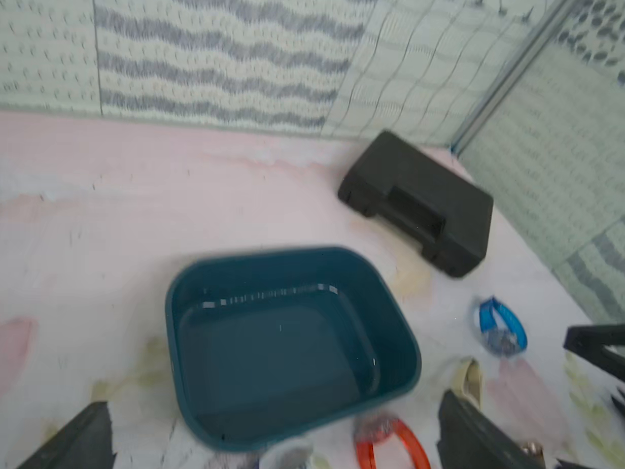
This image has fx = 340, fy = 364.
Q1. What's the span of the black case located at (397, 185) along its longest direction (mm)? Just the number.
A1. 217

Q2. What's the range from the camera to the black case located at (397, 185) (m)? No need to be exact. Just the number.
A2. 0.52

